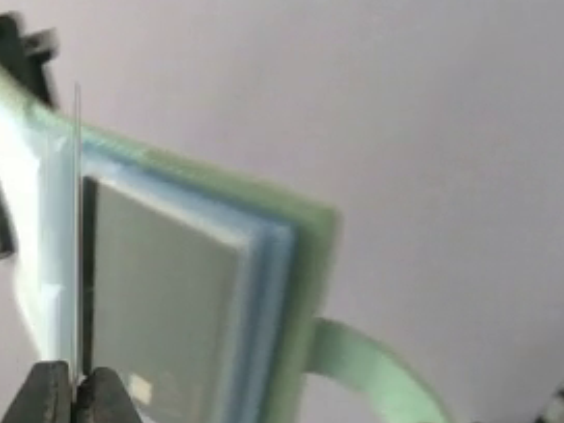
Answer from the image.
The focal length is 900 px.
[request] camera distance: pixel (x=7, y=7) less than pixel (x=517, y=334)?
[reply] Yes
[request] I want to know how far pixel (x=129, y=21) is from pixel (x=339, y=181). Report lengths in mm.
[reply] 221 millimeters
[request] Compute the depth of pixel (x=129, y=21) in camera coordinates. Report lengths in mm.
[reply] 739 millimeters
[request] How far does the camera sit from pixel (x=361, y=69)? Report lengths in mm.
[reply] 764 millimeters
